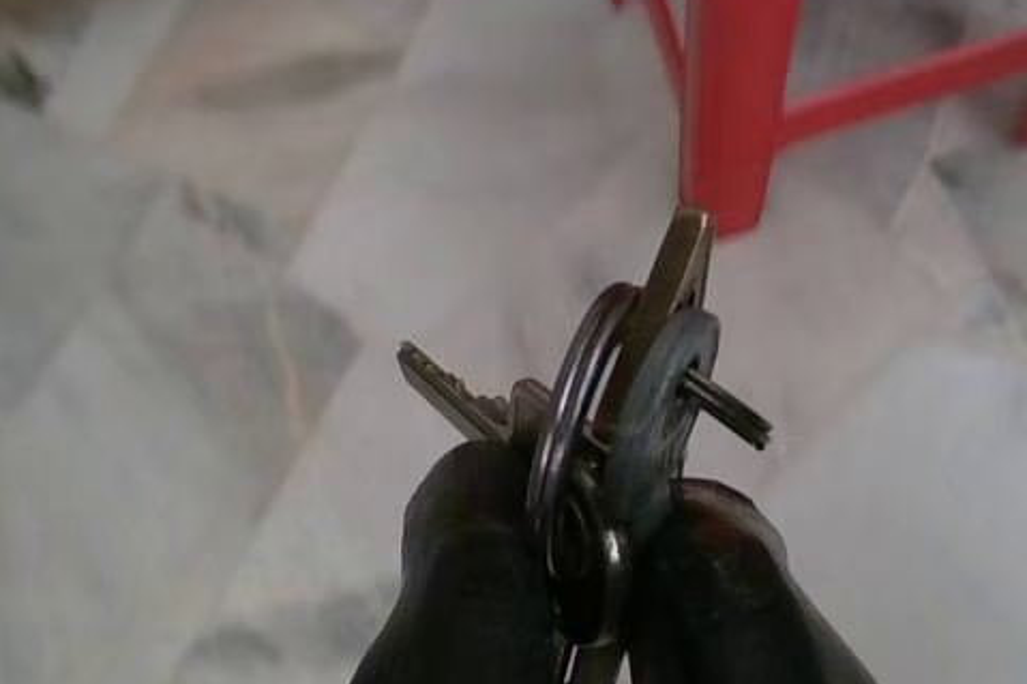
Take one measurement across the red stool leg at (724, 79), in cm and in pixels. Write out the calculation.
Real size ~ 7.1 cm
Endpoints: (686, 76), (785, 86)
Size in the image = sqrt((785 - 686)**2 + (86 - 76)**2) = 100 px
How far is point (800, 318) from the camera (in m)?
0.755
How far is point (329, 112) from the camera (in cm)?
92.6
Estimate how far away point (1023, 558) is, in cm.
65.8
